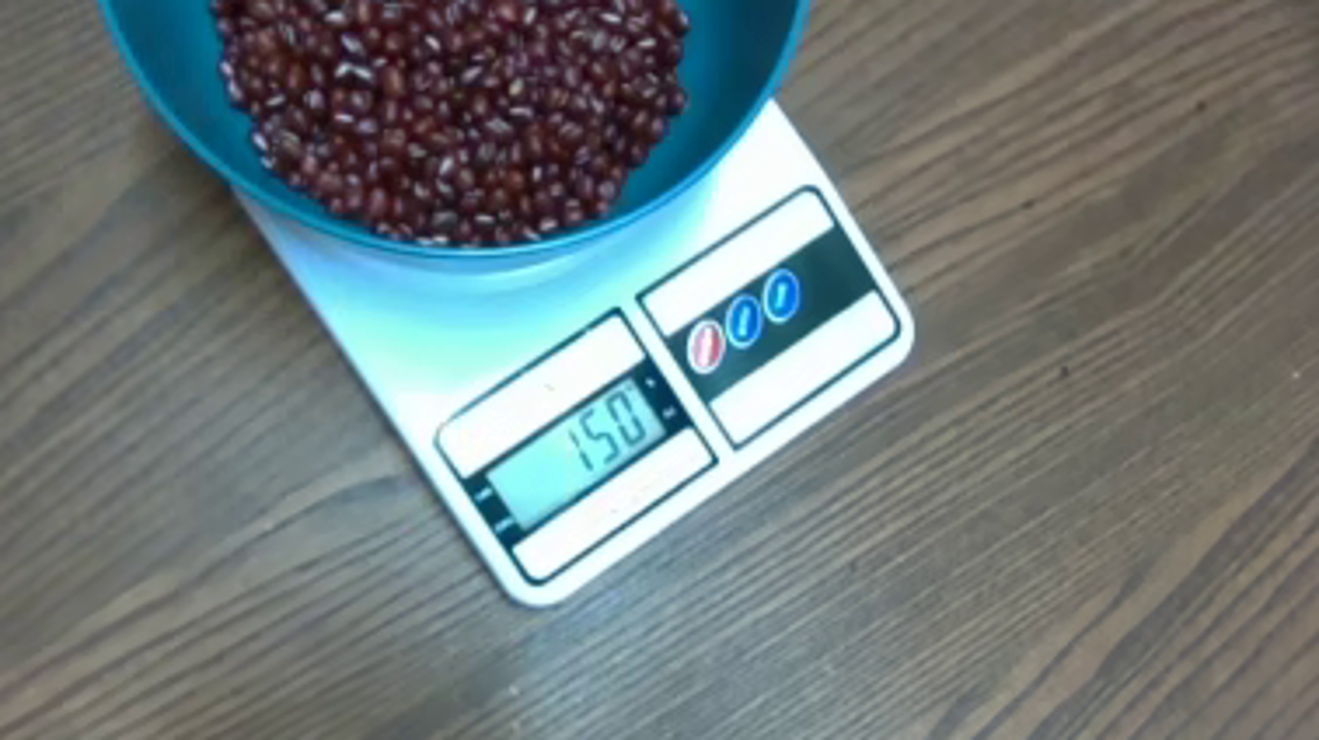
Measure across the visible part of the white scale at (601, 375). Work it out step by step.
True size ≈ 15.1 cm
Edges: (389, 415), (801, 139)
Apparent size = √((801 - 389)² + (415 - 139)²) = 496 px
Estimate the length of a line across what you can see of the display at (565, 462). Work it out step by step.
True size ≈ 5.1 cm
Edges: (507, 503), (650, 403)
Apparent size = √((650 - 507)² + (503 - 403)²) = 174 px
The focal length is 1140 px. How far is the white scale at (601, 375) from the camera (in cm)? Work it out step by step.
Depth = focal length × true size / apparent size = 1140 × 15.1 / 496 = 34.7 cm
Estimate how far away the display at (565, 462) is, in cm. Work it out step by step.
Depth = focal length × true size / apparent size = 1140 × 5.1 / 174 = 33.4 cm
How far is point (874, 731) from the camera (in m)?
0.354
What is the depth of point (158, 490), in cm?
33.3
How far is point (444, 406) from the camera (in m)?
0.326
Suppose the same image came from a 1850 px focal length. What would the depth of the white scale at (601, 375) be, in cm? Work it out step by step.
Depth = focal length × true size / apparent size = 1850 × 15.1 / 496 = 56.3 cm
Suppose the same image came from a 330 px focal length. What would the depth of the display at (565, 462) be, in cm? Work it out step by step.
Depth = focal length × true size / apparent size = 330 × 5.1 / 174 = 9.7 cm
